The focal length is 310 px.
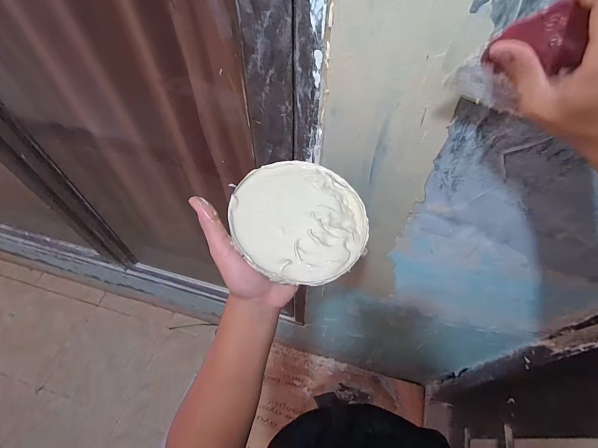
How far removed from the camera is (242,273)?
312mm

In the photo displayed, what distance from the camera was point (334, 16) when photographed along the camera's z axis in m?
0.326

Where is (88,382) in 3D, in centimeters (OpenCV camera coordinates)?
(-89.0, 67.0, 131.4)

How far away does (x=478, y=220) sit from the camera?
19.51 inches

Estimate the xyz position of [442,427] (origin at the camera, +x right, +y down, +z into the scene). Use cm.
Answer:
(57.1, 80.7, 123.1)

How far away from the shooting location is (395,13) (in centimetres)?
30.8

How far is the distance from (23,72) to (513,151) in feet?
3.323

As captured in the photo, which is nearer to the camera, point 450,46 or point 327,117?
point 450,46

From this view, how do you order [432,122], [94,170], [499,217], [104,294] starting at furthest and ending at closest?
[104,294]
[94,170]
[499,217]
[432,122]

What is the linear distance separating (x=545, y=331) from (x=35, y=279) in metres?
2.189

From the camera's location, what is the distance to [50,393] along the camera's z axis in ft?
4.185

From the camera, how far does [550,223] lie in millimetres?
457

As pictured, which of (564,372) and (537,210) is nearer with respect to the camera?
(537,210)

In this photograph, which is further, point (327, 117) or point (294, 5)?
point (327, 117)

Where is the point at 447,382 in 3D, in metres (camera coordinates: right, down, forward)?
(0.571, 0.611, 1.195)

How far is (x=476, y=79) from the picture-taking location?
295 millimetres

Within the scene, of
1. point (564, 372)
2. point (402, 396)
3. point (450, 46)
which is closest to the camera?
point (450, 46)

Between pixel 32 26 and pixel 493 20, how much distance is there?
0.928 meters

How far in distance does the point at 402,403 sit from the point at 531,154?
1281 mm

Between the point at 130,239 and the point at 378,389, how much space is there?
121.0cm

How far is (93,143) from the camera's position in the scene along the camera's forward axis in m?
0.963

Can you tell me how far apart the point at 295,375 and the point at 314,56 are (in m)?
1.331

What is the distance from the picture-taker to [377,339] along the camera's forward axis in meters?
1.049
